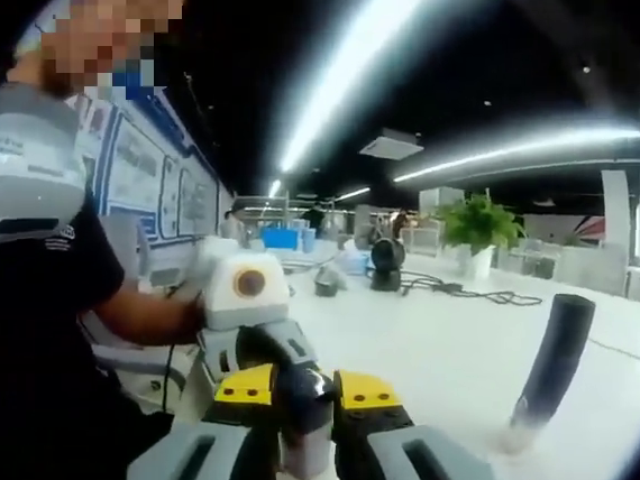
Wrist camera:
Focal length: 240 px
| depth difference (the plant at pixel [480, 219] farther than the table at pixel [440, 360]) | 45.8 cm. |
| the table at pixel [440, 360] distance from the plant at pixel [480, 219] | 65.6 cm. |
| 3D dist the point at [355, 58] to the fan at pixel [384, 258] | 229.5 cm. |
